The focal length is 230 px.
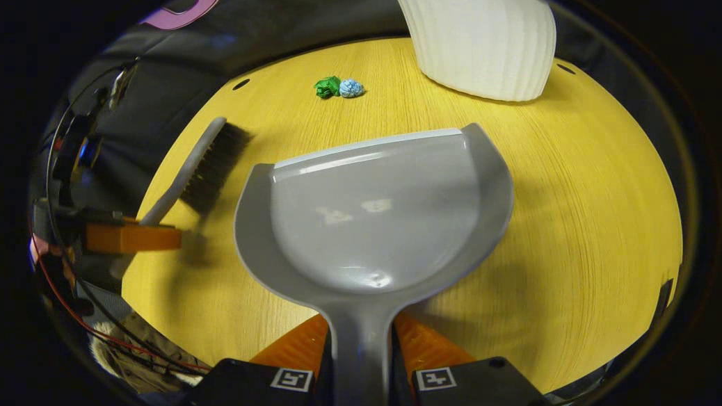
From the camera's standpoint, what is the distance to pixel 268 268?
5.50 inches

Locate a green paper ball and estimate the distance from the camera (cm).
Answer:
[327,87], 26.3 cm

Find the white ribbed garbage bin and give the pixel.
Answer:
[478,29]

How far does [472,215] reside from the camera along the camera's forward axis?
5.81 inches

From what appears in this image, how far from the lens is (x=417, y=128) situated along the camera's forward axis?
20.8cm

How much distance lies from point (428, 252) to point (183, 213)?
32.7 cm

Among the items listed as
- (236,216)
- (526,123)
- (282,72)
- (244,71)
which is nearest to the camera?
(236,216)

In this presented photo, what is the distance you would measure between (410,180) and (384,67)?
0.862ft

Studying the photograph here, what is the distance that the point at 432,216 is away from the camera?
0.16m

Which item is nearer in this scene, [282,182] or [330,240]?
[330,240]

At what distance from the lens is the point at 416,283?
134mm

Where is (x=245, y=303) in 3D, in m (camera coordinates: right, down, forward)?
(-0.105, 0.099, 0.160)

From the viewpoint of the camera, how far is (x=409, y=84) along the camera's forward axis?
255mm

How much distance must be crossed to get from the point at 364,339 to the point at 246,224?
130 millimetres

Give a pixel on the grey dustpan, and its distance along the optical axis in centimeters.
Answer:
(373,210), 17.0 centimeters

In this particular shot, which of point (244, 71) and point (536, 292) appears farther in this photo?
point (244, 71)

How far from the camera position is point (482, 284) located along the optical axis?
123 millimetres

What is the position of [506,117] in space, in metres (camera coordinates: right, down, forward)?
(0.157, -0.110, 0.189)

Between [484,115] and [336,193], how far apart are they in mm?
185

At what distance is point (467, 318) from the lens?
114 millimetres
